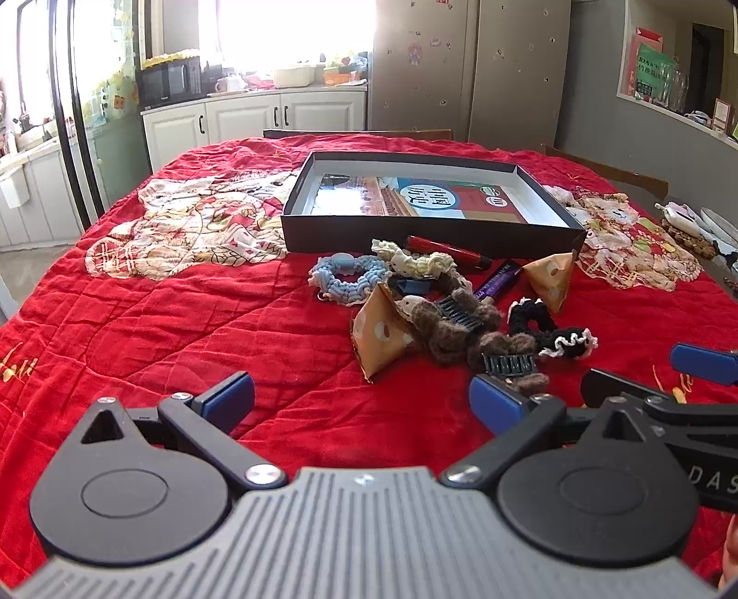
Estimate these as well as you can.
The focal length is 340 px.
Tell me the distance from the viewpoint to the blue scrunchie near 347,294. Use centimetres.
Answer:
26.3 centimetres.
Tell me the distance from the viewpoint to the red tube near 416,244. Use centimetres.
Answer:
30.0 centimetres.
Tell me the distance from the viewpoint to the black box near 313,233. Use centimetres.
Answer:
31.6 centimetres.
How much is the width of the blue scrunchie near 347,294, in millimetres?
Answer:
57 millimetres.
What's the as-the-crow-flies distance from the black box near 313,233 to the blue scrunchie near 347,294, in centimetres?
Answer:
8.5 centimetres.
